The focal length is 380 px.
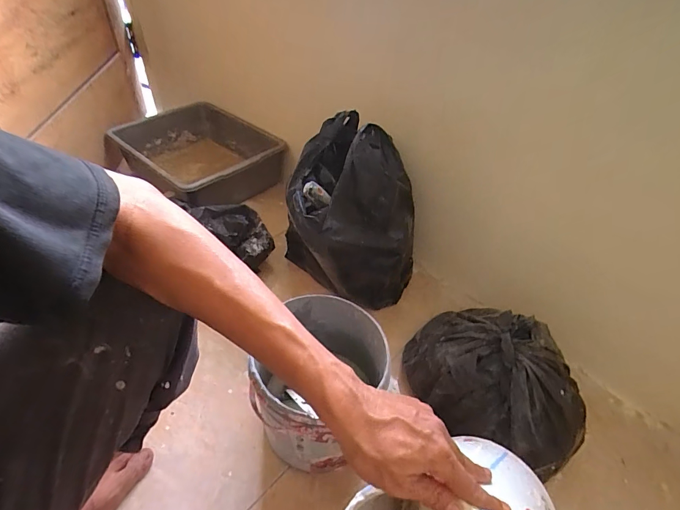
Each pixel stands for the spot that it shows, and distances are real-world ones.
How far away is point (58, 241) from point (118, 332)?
0.101 m

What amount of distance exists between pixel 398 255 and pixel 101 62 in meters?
0.847

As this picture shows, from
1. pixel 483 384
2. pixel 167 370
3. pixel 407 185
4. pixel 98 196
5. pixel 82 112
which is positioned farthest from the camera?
pixel 82 112

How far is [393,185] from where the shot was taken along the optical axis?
2.016 ft

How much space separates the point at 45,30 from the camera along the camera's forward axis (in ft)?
2.360

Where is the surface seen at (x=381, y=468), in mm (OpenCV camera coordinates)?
(32, 161, 287)

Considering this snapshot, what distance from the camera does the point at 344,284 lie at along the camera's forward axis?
2.244 ft

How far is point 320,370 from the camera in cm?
29.9

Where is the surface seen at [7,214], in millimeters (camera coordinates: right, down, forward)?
(-186, -23, 212)

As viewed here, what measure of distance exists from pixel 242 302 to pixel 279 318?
3.2cm

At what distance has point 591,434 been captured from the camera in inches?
22.96

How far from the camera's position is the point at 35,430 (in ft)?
0.947

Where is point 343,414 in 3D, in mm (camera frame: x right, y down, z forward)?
(3, 123, 293)

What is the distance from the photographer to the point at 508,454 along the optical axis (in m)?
0.440

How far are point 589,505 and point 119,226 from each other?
661 millimetres

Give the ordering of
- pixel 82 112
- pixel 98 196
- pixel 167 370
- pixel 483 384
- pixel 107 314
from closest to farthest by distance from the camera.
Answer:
pixel 98 196 < pixel 107 314 < pixel 167 370 < pixel 483 384 < pixel 82 112

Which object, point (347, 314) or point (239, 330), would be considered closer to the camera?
point (239, 330)

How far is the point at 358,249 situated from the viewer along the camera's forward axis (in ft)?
1.971

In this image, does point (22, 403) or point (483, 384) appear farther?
point (483, 384)

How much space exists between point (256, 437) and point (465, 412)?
0.302 m

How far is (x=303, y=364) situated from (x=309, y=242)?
0.358m

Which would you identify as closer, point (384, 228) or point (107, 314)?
point (107, 314)

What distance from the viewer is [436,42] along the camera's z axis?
0.692 m
